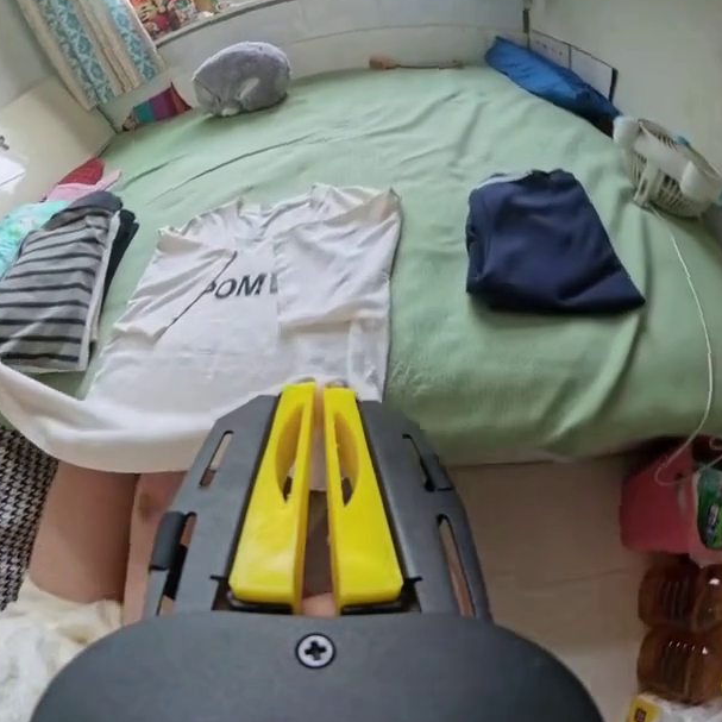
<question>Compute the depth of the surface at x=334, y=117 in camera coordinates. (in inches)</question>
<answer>37.5 inches</answer>
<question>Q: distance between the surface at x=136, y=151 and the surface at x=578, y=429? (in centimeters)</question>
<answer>195.7 centimeters</answer>
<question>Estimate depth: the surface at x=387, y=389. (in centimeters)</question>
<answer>42.6 centimeters</answer>
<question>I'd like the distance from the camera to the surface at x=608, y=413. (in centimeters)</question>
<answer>39.1 centimeters</answer>
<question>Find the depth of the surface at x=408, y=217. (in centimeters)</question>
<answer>57.2 centimeters</answer>
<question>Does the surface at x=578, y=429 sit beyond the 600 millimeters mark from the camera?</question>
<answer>no</answer>
